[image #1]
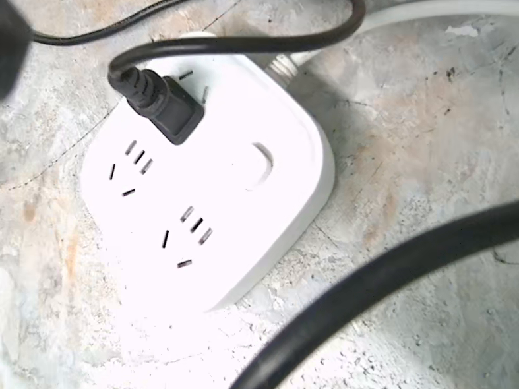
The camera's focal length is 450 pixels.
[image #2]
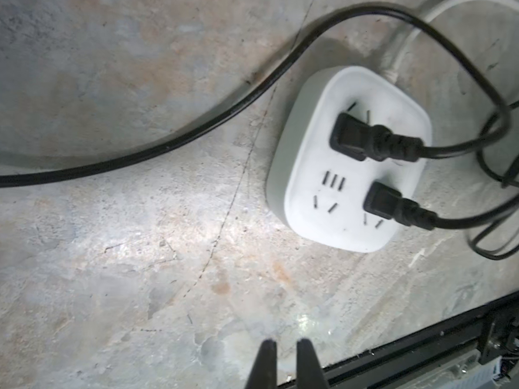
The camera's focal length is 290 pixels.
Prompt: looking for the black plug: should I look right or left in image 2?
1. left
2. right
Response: 2.

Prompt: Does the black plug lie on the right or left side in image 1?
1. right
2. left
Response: 2.

